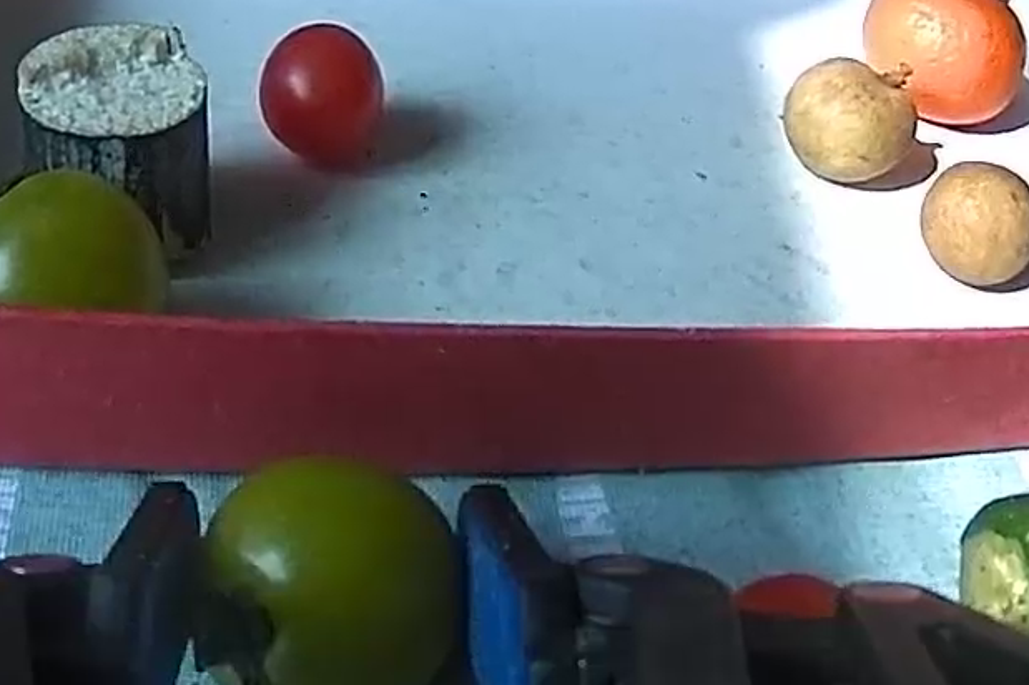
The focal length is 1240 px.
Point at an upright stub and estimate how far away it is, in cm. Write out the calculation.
Position in the image: (120, 138)
Opposite edges: (24, 136), (206, 136)
Size in the image = 206 - 24 = 182 px
Real size ≈ 3.2 cm
Depth = focal length × real size / size in the image = 1240 × 3.2 / 182 = 21.8 cm
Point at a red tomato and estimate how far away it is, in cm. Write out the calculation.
Position in the image: (320, 92)
Opposite edges: (322, 22), (322, 172)
Size in the image = 172 - 22 = 150 px
Real size ≈ 3.0 cm
Depth = focal length × real size / size in the image = 1240 × 3.0 / 150 = 24.8 cm
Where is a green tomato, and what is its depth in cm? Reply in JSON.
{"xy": [328, 596], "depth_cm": 13.1}
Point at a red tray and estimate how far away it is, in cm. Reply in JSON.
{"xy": [532, 388], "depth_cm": 17.4}
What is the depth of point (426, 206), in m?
0.246
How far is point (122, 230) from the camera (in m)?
0.185
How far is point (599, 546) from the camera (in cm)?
18.1
